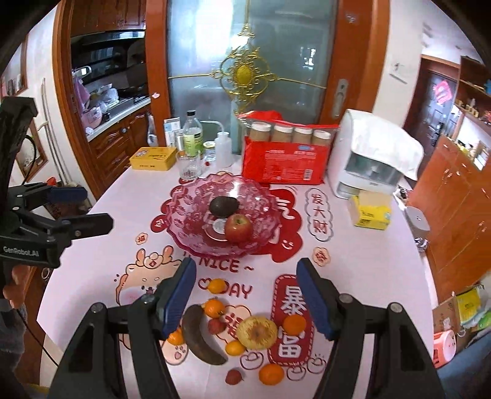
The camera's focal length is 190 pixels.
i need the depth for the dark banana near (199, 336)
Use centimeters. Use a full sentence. The depth of the dark banana near (199, 336) is 26.8 centimeters.
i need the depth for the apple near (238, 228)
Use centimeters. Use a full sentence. The depth of the apple near (238, 228) is 41.0 centimeters.
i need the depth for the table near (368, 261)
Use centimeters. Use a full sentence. The depth of the table near (368, 261) is 42.4 centimeters.
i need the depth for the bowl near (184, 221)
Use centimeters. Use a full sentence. The depth of the bowl near (184, 221) is 44.9 centimeters.
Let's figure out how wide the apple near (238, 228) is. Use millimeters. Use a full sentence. From the image, the width of the apple near (238, 228) is estimated at 64 millimeters.
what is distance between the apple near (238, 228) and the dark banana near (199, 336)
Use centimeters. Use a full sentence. The estimated distance from the dark banana near (199, 336) to the apple near (238, 228) is 24.0 centimeters.
